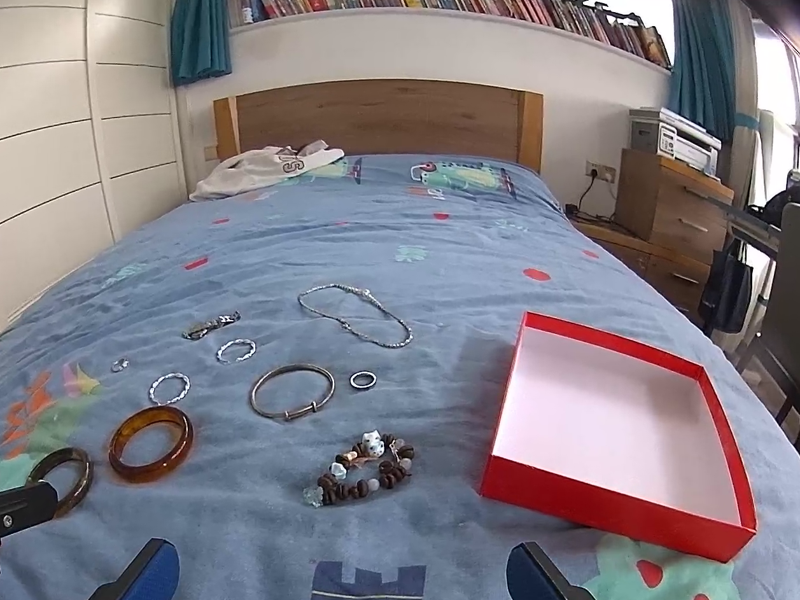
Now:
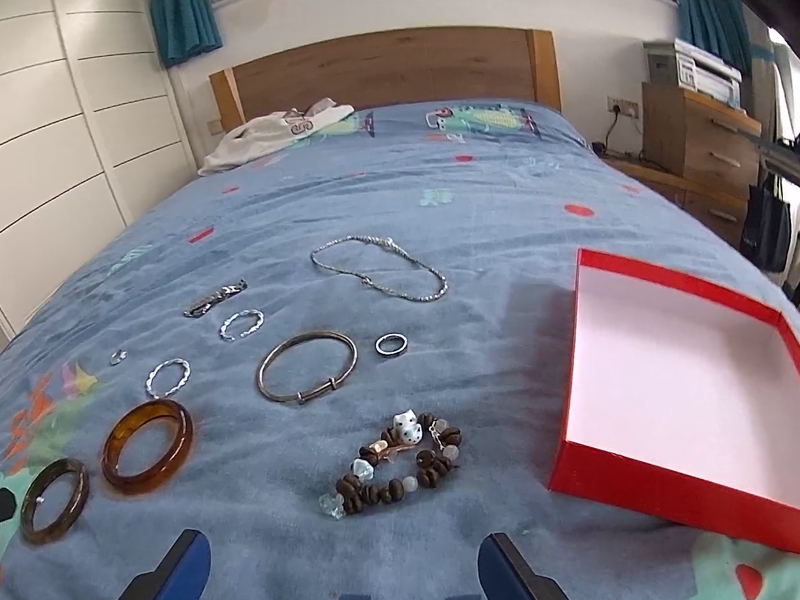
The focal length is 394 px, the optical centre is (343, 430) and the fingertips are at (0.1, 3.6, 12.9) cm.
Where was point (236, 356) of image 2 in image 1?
[231, 377]
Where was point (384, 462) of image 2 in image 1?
[354, 467]
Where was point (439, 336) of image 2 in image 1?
[402, 376]
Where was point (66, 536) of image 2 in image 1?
[71, 514]
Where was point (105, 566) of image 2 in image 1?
[112, 538]
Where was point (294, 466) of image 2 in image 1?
[282, 467]
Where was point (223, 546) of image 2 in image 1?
[224, 523]
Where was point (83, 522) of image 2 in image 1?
[88, 503]
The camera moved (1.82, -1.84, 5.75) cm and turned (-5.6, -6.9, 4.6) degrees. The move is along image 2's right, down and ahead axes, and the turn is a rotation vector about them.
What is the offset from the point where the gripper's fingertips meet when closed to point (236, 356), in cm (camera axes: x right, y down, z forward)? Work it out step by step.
Same point in image 1: (231, 377)
Lens distortion: small
With the camera's turn undone = (231, 377) rotated by (5.6, 6.9, -4.6) degrees = (274, 346)
Shift in x = 274 - 236 = 38 px
Pixels from centre = 274 - 343 = -69 px
Depth = (focal length * move right - pixels from centre * move ahead) / shift = (394 * 1.82 - (-69) * 5.75) / 38 = (717.08 - (-396.75)) / 38 = 1113.83 / 38 = 29.3 cm
Right of the camera ~ -8.2 cm
Down from the camera ~ -5.7 cm
Offset = (right, down, depth) - fingertips = (-8.2, -5.7, 29.3) - (0.1, 3.6, 12.9) = (-8.3, -9.3, 16.4) cm
Would closing now pinch that exact spot? no
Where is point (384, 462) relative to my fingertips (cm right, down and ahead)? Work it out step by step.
Same point in image 1: (354, 467)
Lens distortion: small
With the camera's turn undone = (354, 467) rotated by (5.6, 6.9, -4.6) degrees = (403, 426)
Shift in y = 426 - 462 = -36 px
Pixels from centre = 426 - 430 = -4 px
Depth = (focal length * move down - pixels from centre * move ahead) / shift = (394 * (-1.84) - (-4) * 5.75) / (-36) = (-724.96 - (-23)) / (-36) = -701.96 / (-36) = 19.5 cm
Right of the camera = (x - centre x) * depth / focal length = (384 - 343) * 19.5 / 394 = 2.0 cm
Down from the camera = (y - centre y) * depth / focal length = (462 - 430) * 19.5 / 394 = 1.6 cm
Offset = (right, down, depth) - fingertips = (2.0, 1.6, 19.5) - (0.1, 3.6, 12.9) = (1.9, -2.0, 6.6) cm
Would closing now pinch that exact spot? no
